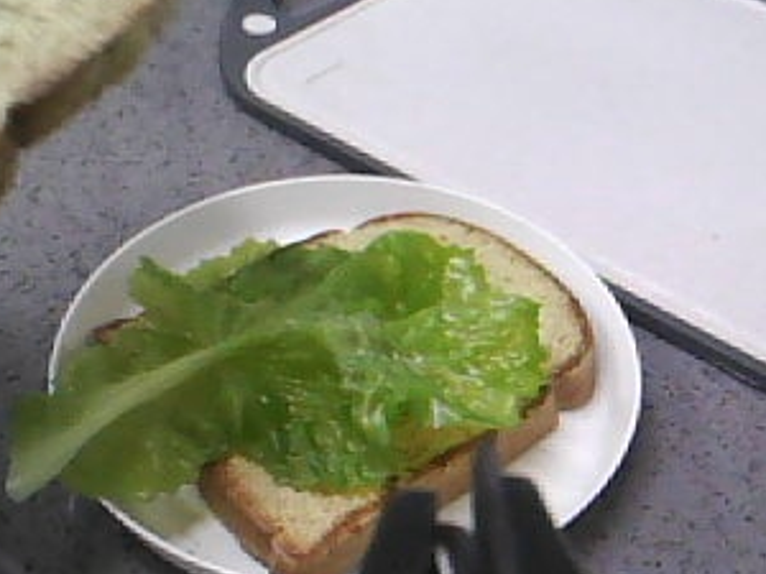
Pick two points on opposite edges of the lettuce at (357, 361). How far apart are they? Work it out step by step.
True size ≈ 14.2 cm
Edges: (56, 386), (542, 346)
Size in the image = √((542 − 56)² + (386 − 346)²) = 488 px
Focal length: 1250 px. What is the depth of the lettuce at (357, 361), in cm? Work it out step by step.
Distance = focal length × true size / size in the image = 1250 × 14.2 / 488 = 36.4 cm
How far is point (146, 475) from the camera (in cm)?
34.1
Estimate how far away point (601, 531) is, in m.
0.374
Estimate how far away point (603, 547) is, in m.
0.370
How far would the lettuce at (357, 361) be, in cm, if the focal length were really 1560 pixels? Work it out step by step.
Distance = focal length × true size / size in the image = 1560 × 14.2 / 488 = 45.4 cm
